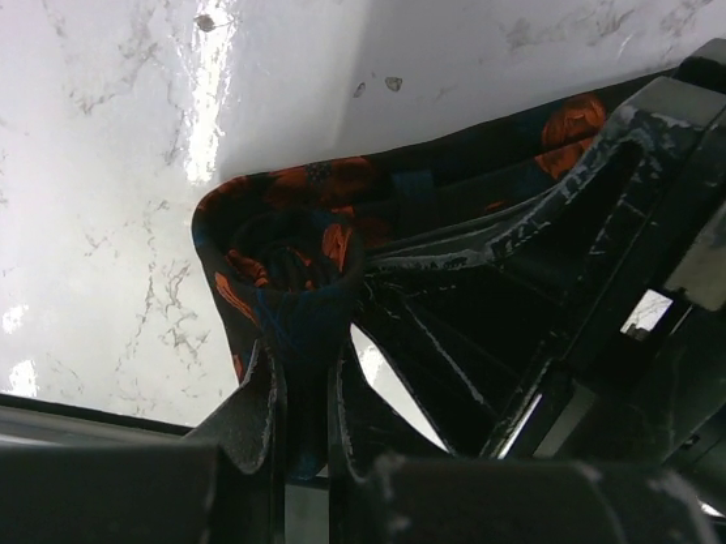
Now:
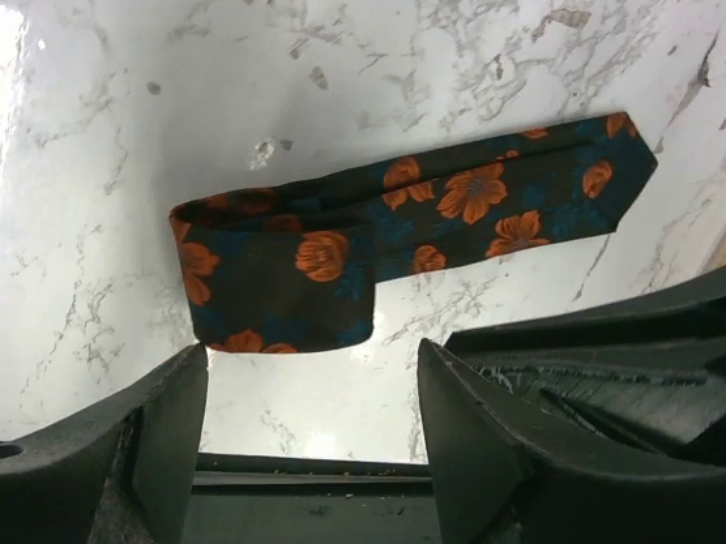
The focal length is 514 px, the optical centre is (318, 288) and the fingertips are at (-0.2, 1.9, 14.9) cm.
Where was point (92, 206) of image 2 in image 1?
[153, 180]
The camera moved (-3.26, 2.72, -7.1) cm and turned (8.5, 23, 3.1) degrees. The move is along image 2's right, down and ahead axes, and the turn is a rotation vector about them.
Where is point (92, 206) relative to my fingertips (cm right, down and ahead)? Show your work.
Same point in image 1: (153, 180)
Lens distortion: small
Corrected for the turn = (153, 180) rotated by (-8.5, -23, -3.1) degrees = (-124, 259)
Parallax in x = -124 − 92 = -216 px
Pixels from centre = -124 − 318 = -442 px
Depth = (focal length × move right − pixels from centre × move ahead) / parallax = (514 × (-3.26) − (-442) × (-7.1)) / (-216) = (-1675.64 − 3138.2) / (-216) = -4813.84 / (-216) = 22.3 cm
Right of the camera = (x − centre x) × depth / focal length = (92 − 318) × 22.3 / 514 = -9.8 cm
Down from the camera = (y − centre y) × depth / focal length = (206 − 288) × 22.3 / 514 = -3.6 cm
From the fingertips = (right, down, depth) − fingertips = (-9.8, -3.6, 22.3) − (-0.2, 1.9, 14.9) = (-9.6, -5.5, 7.4) cm
Would closing now pinch that exact spot? no
